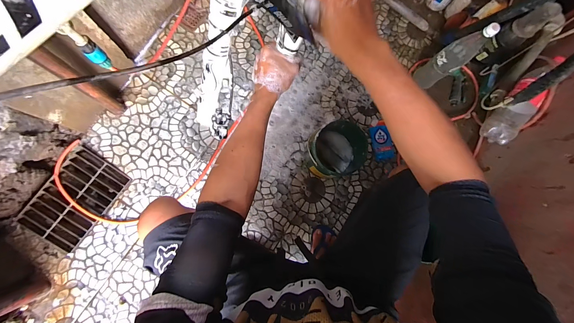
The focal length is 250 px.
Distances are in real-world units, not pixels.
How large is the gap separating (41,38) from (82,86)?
2.158 ft

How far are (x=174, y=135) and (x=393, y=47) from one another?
0.922 metres

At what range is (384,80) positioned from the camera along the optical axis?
0.342 meters

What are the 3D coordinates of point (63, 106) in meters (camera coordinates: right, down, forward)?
(-0.643, -0.158, 0.710)

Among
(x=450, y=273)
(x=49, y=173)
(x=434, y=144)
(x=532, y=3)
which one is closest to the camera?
(x=450, y=273)

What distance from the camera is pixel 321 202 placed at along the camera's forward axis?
893 millimetres

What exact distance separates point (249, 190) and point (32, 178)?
0.803m

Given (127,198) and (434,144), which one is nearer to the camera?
(434,144)

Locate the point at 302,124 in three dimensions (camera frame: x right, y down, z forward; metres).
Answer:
(0.059, -0.137, 0.921)

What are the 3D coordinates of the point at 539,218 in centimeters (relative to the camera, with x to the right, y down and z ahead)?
(59.2, 13.3, 57.8)

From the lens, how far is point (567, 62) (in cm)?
57.4

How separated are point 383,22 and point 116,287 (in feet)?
4.456

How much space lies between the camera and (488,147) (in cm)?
85.8

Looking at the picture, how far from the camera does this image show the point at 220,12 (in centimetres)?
36.2

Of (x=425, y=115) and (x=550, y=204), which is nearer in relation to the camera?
(x=425, y=115)

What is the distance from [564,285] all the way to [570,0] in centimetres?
93.9

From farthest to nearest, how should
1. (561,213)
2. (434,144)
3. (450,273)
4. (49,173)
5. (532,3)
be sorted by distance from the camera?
(49,173) > (532,3) > (561,213) > (434,144) > (450,273)

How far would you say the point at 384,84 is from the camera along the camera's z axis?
1.124ft

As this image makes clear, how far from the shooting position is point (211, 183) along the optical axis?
1.298 feet

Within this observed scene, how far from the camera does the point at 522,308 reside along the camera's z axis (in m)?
0.220

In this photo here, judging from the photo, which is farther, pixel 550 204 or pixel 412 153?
pixel 550 204

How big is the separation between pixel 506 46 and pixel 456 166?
90.8cm

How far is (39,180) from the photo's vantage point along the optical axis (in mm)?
781
